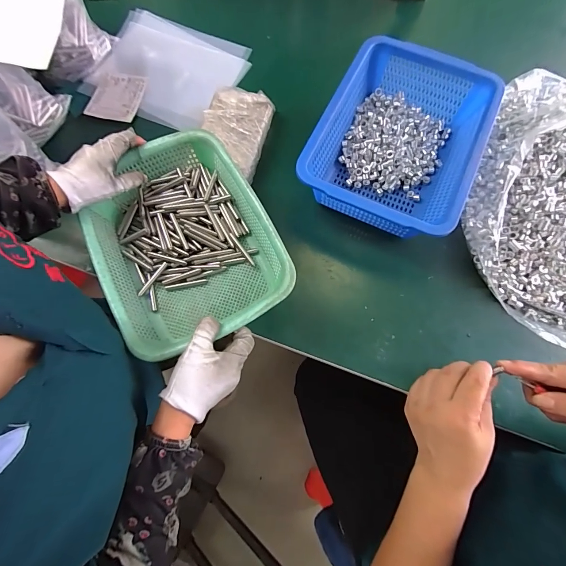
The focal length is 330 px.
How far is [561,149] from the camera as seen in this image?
508 mm

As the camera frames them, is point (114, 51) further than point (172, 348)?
Yes

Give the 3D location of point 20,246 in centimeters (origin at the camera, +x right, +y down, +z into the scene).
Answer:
(-21.7, -3.0, 27.0)

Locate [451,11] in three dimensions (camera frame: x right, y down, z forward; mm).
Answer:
(367, -593, 714)

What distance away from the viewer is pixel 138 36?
2.223 feet

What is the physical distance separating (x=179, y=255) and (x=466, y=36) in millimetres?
773

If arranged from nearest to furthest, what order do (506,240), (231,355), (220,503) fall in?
(231,355) < (506,240) < (220,503)

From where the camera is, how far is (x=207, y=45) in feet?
2.210

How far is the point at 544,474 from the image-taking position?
0.373 m

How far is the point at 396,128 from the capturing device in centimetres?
56.1

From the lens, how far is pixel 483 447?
31.8 centimetres

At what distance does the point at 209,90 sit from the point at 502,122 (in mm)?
526

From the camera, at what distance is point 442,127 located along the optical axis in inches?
23.37

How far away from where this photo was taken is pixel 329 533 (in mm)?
698

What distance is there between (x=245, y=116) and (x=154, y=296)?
347 mm

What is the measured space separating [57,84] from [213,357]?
65.6cm

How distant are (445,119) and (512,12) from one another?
373 millimetres

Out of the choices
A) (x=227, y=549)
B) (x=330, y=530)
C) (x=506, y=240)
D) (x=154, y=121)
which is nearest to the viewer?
(x=506, y=240)

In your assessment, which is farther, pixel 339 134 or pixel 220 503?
pixel 220 503

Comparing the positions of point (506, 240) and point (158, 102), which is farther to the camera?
point (158, 102)

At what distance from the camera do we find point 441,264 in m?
0.522

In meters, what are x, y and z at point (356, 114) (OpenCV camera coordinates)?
(0.131, -0.301, 0.585)

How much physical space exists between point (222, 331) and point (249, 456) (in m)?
0.988
